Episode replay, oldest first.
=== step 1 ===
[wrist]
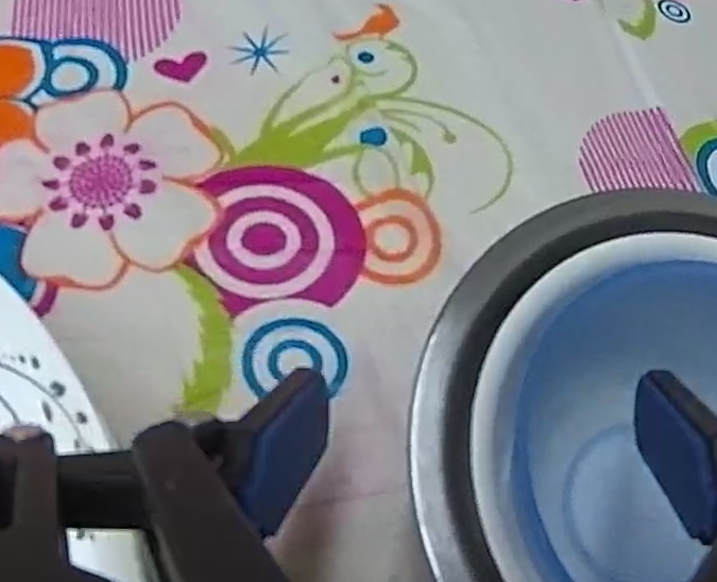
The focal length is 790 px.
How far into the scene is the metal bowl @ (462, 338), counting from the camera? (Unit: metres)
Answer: 0.163
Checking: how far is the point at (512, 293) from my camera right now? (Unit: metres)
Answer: 0.171
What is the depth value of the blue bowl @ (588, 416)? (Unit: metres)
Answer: 0.188
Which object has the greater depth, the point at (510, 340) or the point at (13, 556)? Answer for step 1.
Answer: point at (510, 340)
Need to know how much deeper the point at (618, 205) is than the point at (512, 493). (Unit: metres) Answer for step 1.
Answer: 0.027
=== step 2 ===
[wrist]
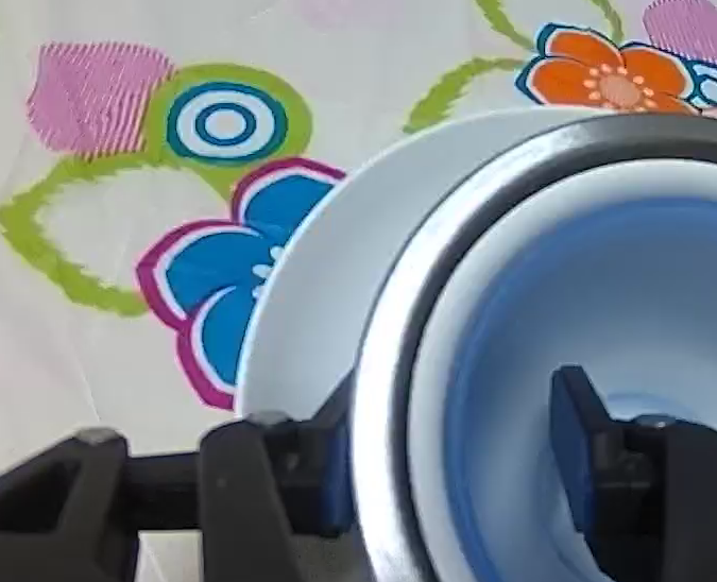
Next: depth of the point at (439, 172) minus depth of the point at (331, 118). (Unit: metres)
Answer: -0.082
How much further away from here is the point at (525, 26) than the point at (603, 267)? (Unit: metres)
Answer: 0.144
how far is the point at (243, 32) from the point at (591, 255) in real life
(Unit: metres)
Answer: 0.176
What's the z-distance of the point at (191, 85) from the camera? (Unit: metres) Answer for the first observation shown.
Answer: 0.245
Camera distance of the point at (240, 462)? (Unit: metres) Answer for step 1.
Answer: 0.110
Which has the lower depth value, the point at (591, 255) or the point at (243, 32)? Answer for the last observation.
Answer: point at (591, 255)
